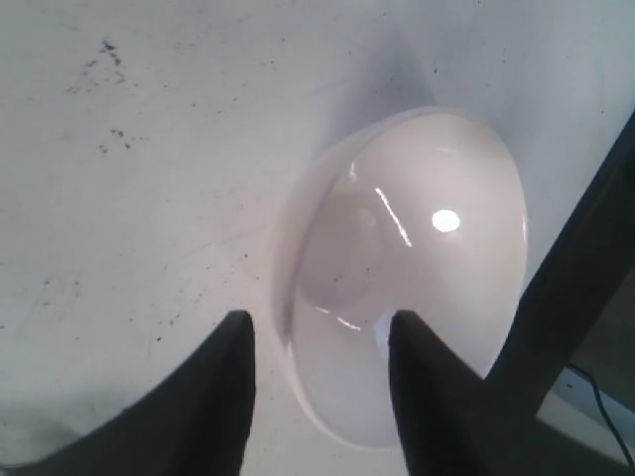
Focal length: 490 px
(1) fingers to the white bowl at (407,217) how far
Solution: Around 10.1 cm, I'd say.
